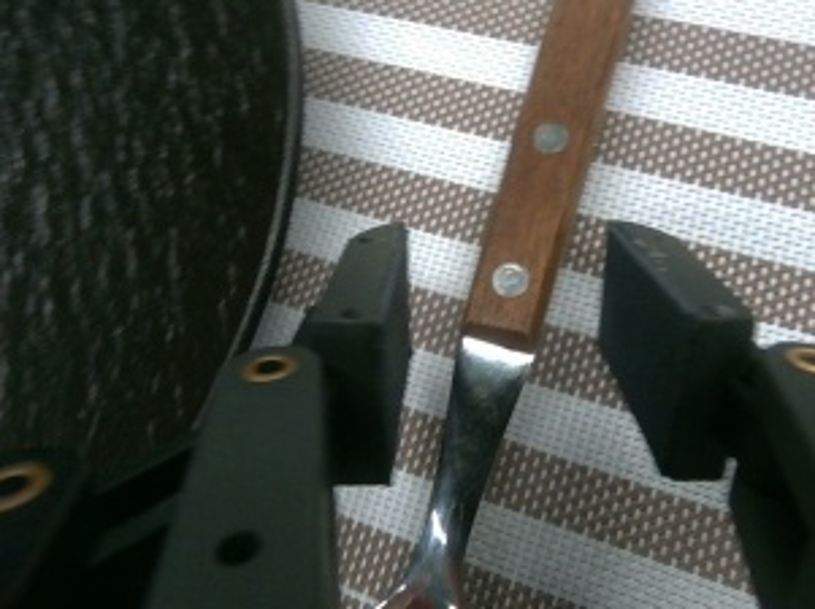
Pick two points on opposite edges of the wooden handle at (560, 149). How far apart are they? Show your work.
Real size ≈ 1.4 cm
Opposite edges: (513, 135), (591, 158)
Size in the image = √((591 - 513)² + (158 - 135)²) = 81 px
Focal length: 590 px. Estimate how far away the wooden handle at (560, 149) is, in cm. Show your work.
Depth = focal length × real size / size in the image = 590 × 1.4 / 81 = 10.2 cm
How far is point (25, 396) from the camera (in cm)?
11.0
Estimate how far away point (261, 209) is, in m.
0.10
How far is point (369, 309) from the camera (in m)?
0.07
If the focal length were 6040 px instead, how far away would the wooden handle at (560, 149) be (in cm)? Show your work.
Depth = focal length × real size / size in the image = 6040 × 1.4 / 81 = 104.4 cm
